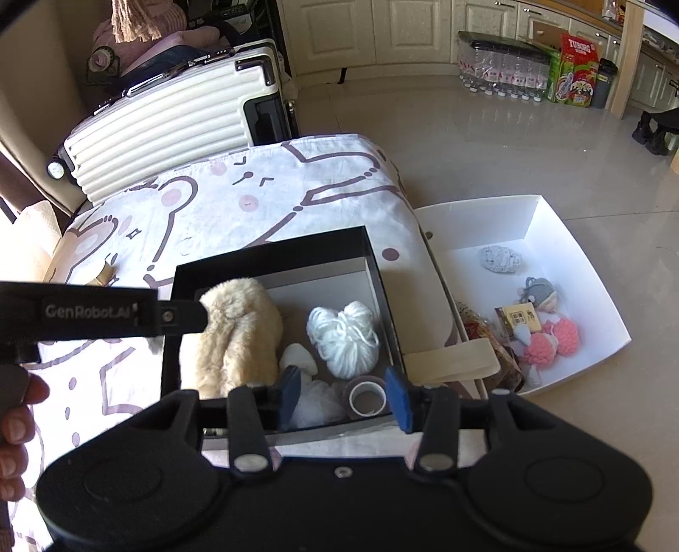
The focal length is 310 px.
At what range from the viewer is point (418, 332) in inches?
12.31

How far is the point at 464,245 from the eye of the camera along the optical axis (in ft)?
1.809

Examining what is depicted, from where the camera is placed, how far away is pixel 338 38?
974 mm

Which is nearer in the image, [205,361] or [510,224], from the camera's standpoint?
[205,361]

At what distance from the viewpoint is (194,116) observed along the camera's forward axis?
0.454 m

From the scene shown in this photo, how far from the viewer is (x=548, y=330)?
0.433 metres

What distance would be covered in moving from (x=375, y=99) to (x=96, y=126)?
3.183 ft

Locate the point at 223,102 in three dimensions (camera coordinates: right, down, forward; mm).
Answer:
(-205, -336, 445)

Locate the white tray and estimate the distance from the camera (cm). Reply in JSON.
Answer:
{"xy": [547, 216], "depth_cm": 47.1}

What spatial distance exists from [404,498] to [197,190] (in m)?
0.551

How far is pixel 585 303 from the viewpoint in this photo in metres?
0.403

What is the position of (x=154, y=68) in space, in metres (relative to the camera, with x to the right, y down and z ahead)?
(-0.441, -0.537, 0.498)

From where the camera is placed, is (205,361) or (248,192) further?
(248,192)

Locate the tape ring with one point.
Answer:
[366, 398]

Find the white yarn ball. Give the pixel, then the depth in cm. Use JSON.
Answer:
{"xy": [343, 339], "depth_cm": 26.3}

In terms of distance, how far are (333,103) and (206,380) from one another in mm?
1132

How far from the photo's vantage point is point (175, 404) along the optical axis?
78mm

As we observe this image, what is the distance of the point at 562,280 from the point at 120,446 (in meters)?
0.591

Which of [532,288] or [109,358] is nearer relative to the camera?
[109,358]

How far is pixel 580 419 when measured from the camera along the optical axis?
0.320 metres
